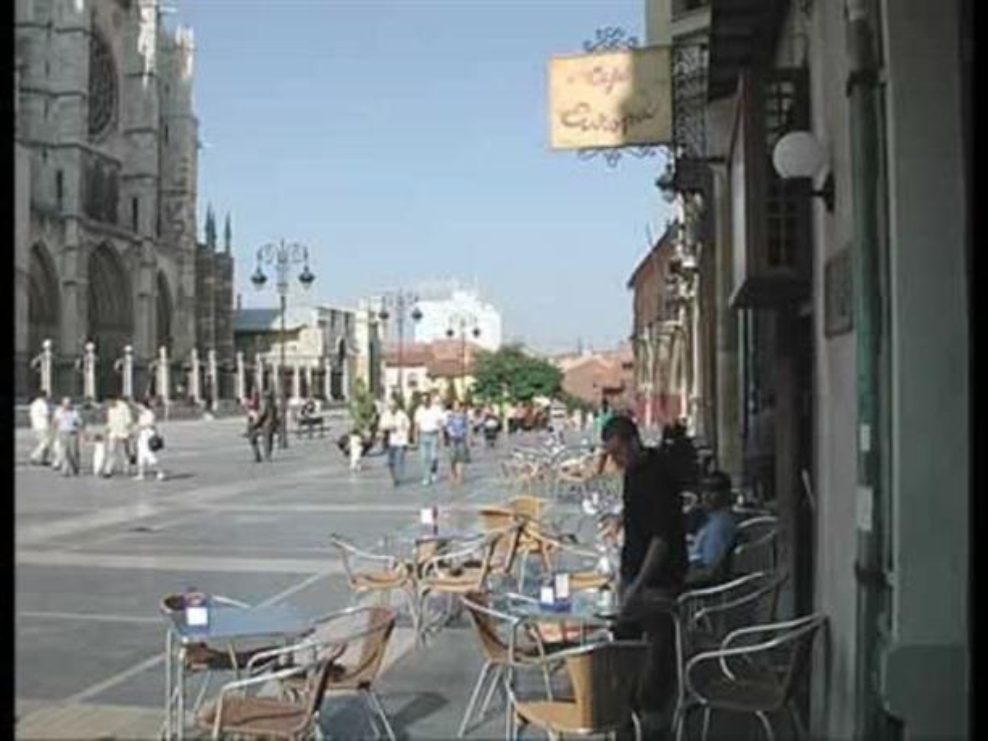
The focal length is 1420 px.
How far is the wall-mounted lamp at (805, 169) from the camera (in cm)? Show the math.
Edge pixels: (772, 150), (835, 194)
True span ≈ 33.1 cm
Span in the image = √((835 − 772)² + (194 − 150)²) = 77 px
Distance = focal length × true span ÷ span in the image = 1420 × 33.1 ÷ 77 = 610.4 cm
